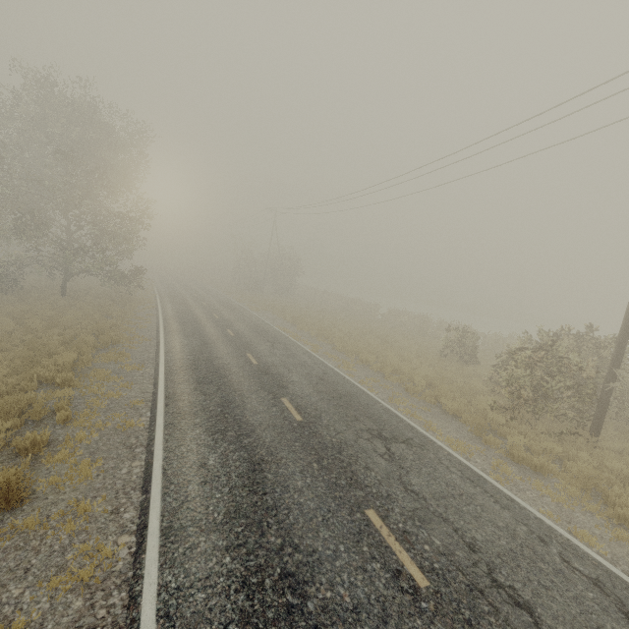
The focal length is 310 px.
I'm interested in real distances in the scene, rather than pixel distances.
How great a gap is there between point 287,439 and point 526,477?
6.27 m

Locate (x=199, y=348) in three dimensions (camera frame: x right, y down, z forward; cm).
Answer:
(-543, 159, 1478)

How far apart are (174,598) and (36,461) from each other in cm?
463

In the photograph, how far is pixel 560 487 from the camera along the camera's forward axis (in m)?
7.79

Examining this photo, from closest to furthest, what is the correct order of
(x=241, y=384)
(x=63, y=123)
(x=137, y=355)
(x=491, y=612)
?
1. (x=491, y=612)
2. (x=241, y=384)
3. (x=137, y=355)
4. (x=63, y=123)

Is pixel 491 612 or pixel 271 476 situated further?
pixel 271 476

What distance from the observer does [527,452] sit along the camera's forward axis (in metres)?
9.45

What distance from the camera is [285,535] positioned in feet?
17.0

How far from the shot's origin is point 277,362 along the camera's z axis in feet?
46.3

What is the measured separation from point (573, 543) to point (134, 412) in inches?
414

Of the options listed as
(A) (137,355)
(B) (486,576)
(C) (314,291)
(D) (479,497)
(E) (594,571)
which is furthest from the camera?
(C) (314,291)

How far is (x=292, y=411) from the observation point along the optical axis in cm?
952

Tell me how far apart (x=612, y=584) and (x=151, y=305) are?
88.1 ft

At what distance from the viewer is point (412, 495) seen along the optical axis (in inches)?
255

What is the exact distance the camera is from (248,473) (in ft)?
21.6

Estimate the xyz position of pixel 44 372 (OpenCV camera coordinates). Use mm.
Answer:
(-8571, 1858, 9992)

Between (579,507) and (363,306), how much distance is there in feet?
93.0

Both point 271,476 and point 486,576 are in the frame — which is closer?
point 486,576

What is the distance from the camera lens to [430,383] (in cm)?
1534

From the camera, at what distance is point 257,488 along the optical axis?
6152 millimetres

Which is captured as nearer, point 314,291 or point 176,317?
point 176,317

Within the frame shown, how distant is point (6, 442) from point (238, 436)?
501 centimetres
